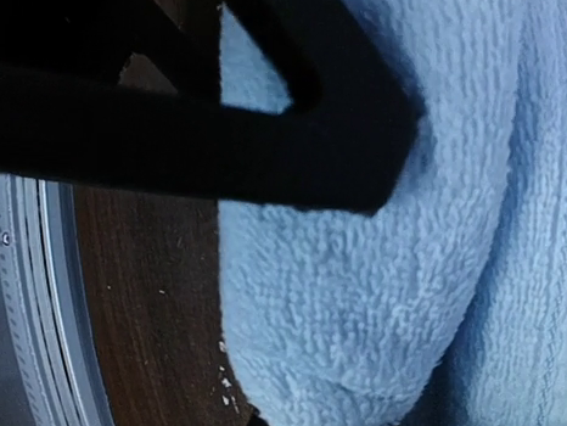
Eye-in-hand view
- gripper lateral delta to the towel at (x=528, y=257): right 38 mm
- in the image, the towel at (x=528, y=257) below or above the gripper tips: above
